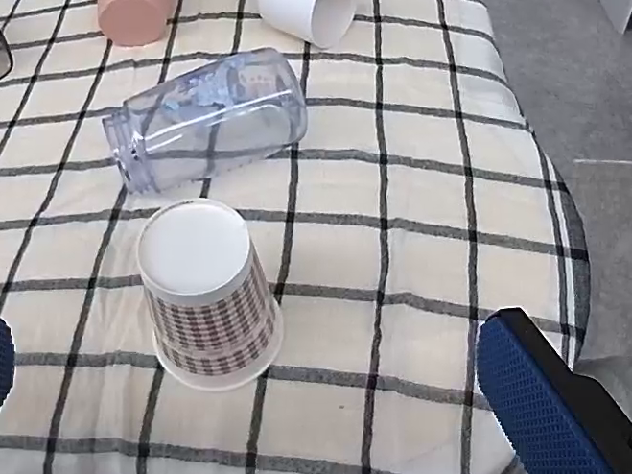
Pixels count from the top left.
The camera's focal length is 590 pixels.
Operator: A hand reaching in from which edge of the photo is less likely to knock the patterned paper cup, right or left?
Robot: Right.
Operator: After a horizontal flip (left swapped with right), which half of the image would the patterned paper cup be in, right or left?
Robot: Right.
